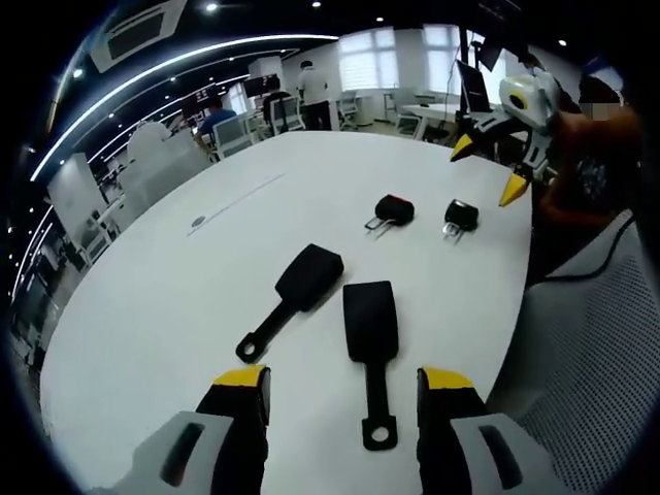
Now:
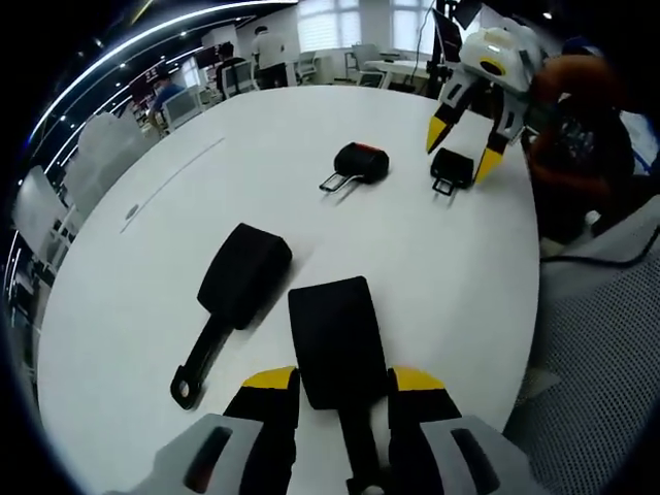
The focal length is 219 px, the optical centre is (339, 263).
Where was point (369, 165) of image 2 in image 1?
[400, 212]
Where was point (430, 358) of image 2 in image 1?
[430, 340]
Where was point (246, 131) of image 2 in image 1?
[304, 171]
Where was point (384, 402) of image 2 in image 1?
[397, 364]
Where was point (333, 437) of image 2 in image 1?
[359, 384]
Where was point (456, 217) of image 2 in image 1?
[460, 251]
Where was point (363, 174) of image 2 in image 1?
[395, 219]
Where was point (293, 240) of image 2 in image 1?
[344, 259]
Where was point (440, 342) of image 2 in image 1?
[438, 331]
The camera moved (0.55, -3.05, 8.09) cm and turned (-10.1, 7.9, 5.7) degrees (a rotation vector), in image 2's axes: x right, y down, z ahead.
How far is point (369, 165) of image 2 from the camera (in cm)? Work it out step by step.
In image 1: (400, 212)
Lens distortion: too large to triangulate
Depth ≈ 20.2 cm
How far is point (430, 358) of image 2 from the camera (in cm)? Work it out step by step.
In image 1: (430, 340)
Lens distortion: too large to triangulate
Depth ≈ 12.3 cm
